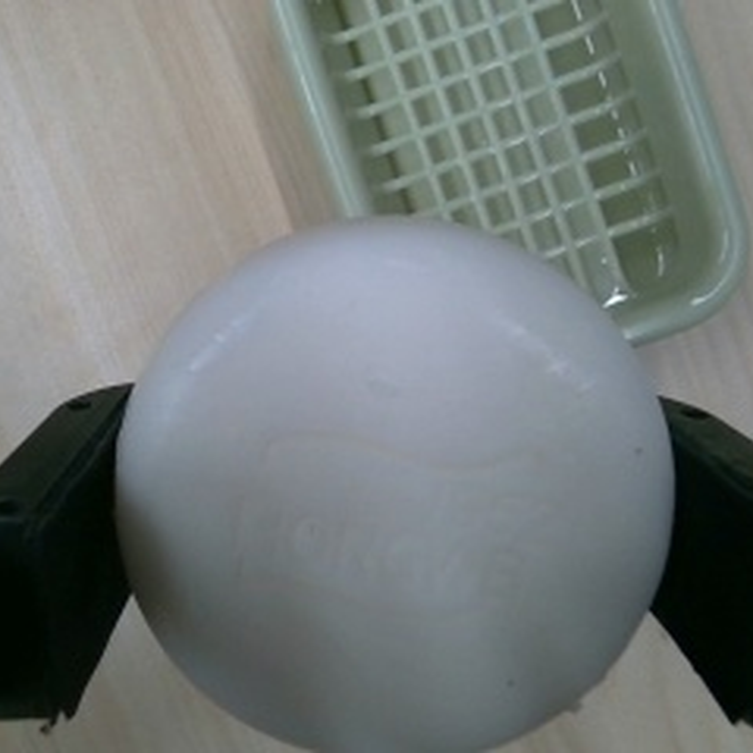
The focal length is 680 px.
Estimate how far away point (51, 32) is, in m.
0.191
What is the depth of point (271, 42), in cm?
18.7
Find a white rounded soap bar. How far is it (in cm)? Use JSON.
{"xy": [393, 478], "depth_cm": 6.7}
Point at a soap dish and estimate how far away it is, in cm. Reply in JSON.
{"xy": [538, 142], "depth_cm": 17.1}
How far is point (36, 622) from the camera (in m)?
0.066
